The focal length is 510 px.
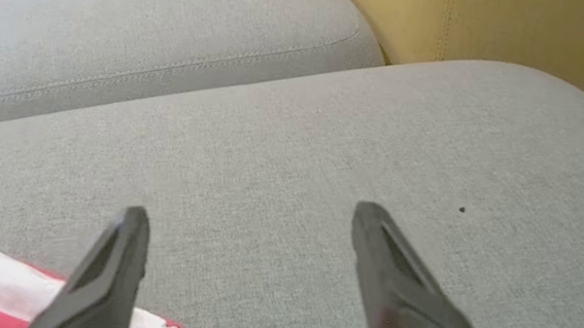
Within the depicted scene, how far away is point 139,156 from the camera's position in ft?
1.175

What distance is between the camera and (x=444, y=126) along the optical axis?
38.7 centimetres

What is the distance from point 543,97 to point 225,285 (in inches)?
12.49

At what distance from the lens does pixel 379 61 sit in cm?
65.8

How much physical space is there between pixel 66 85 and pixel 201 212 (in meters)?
0.350

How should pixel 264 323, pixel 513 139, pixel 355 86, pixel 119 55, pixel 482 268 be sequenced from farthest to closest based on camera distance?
pixel 119 55 > pixel 355 86 > pixel 513 139 > pixel 482 268 > pixel 264 323

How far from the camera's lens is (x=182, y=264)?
0.274m

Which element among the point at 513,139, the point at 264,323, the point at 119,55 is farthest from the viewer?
the point at 119,55

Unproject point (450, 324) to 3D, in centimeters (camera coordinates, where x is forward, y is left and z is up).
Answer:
(7.9, -2.4, -2.4)

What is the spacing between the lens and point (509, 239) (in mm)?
294

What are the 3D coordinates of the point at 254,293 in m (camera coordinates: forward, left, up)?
(0.260, 0.019, -0.067)

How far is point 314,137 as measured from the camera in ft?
1.232

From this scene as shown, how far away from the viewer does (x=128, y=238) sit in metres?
0.093

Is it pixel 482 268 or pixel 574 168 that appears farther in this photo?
pixel 574 168

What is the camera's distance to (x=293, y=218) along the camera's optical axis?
0.304 meters

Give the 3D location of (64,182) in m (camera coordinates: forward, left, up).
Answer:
(0.334, 0.156, -0.013)

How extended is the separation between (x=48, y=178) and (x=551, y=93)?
0.405m

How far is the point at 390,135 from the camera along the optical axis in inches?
14.82

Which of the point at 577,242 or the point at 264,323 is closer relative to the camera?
the point at 264,323

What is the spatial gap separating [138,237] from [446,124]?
0.329 meters

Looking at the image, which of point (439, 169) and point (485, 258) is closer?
point (485, 258)

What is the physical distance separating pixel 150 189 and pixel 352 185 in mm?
131

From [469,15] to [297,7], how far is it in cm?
20.7
